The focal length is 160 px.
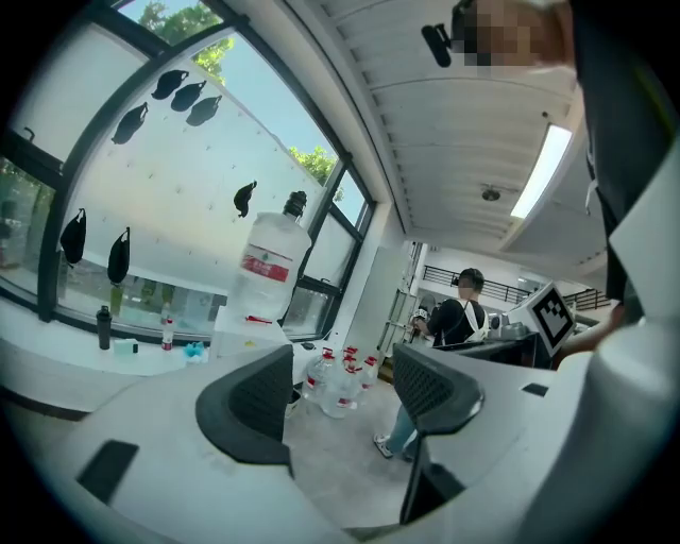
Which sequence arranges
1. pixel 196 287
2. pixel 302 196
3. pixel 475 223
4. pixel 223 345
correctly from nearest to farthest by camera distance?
pixel 223 345
pixel 302 196
pixel 196 287
pixel 475 223

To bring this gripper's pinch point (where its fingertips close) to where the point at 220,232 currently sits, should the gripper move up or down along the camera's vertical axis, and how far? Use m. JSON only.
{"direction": "up", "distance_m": 0.306}

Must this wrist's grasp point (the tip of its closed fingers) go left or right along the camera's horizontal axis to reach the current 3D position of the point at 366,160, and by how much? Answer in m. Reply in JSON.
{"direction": "right", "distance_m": 0.249}

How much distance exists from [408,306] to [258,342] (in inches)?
75.04

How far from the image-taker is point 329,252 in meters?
1.821

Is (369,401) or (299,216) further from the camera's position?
(369,401)

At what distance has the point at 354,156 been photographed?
5.322ft

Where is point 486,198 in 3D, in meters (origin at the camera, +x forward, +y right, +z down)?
(1.269, 1.493, -0.766)

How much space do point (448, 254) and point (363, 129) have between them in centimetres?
796.5

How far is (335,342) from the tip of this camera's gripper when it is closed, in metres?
2.099

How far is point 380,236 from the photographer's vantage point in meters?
2.178

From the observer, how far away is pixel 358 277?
2140 mm

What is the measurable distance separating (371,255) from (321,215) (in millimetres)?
945

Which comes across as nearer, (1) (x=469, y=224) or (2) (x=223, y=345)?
(2) (x=223, y=345)

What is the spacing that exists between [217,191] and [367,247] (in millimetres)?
1822

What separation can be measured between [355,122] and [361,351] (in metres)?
2.467

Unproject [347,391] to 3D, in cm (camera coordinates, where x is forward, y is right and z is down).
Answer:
(117.0, 3.6, 102.0)

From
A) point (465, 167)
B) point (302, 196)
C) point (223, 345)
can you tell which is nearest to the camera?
point (223, 345)

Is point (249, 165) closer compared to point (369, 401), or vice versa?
point (249, 165)

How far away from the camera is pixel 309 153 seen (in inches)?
50.29

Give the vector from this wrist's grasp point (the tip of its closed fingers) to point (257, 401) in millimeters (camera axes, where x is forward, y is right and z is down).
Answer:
(-53, -47, 7)

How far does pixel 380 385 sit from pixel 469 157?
3.054 m

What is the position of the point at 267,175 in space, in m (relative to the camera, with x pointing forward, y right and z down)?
(1.029, -0.569, -0.711)

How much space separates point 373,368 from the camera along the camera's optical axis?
1.536 m

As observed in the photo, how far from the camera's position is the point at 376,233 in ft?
7.274

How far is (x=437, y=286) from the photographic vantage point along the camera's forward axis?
24.413 feet

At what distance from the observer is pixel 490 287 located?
19.704ft
